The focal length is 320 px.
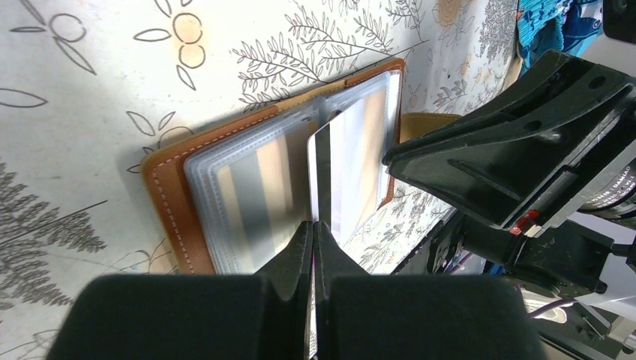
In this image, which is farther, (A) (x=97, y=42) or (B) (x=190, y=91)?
(B) (x=190, y=91)

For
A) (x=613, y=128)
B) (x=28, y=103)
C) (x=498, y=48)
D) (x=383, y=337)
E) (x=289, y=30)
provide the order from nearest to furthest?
(x=383, y=337) → (x=28, y=103) → (x=289, y=30) → (x=613, y=128) → (x=498, y=48)

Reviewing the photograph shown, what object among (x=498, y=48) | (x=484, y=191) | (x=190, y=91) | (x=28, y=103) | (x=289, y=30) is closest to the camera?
(x=28, y=103)

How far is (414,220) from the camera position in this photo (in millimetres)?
315

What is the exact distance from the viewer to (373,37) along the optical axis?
17.2 cm

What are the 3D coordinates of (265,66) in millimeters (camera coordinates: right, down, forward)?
(-21, -46, 127)

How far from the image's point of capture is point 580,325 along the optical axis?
1170 mm

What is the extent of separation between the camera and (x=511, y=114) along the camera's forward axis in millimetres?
197

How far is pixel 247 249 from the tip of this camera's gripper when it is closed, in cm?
3.2

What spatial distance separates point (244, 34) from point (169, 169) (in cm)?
5.5

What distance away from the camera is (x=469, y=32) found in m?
0.264

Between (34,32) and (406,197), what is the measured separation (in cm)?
25.4

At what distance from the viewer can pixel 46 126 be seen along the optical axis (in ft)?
0.270

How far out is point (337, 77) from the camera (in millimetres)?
161

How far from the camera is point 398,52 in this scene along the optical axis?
195 millimetres

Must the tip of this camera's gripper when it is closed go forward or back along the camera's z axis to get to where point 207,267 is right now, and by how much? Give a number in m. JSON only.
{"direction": "back", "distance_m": 0.021}

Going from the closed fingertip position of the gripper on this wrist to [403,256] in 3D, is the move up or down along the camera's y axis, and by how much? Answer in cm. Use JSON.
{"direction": "down", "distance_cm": 5.6}

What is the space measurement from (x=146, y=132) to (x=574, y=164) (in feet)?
0.670

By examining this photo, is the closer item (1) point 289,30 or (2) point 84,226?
(2) point 84,226

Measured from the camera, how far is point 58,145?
0.086 meters

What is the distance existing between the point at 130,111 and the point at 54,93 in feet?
0.060

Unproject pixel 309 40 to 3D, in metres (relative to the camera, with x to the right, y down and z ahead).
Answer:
(-0.004, -0.062, 0.140)

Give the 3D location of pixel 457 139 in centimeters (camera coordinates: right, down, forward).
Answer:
(7.9, -2.5, 18.5)

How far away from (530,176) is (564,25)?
343 millimetres

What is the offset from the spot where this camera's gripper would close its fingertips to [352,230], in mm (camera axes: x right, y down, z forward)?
(22, 10, 48)

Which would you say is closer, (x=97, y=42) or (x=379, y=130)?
(x=97, y=42)

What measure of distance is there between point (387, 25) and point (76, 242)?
0.570ft
